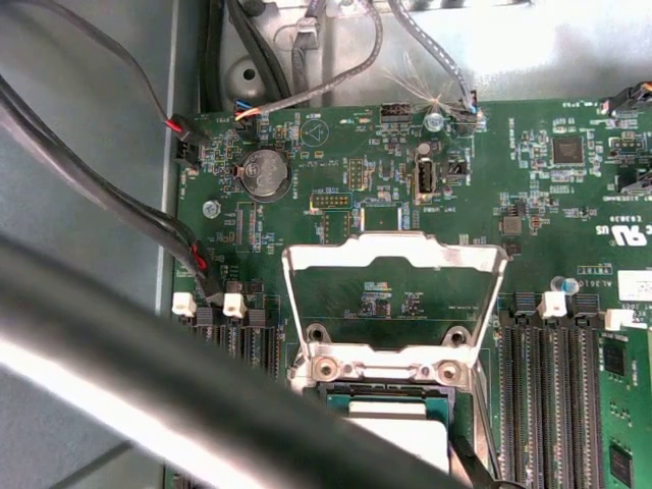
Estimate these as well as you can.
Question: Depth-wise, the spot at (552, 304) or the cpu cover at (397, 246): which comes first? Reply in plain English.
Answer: Should be the cpu cover at (397, 246).

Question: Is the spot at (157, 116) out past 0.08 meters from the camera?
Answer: yes

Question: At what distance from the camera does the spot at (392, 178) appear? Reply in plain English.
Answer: The spot at (392, 178) sits about 0.165 meters away.

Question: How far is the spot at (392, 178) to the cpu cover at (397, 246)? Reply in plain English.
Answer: About 0.064 meters.

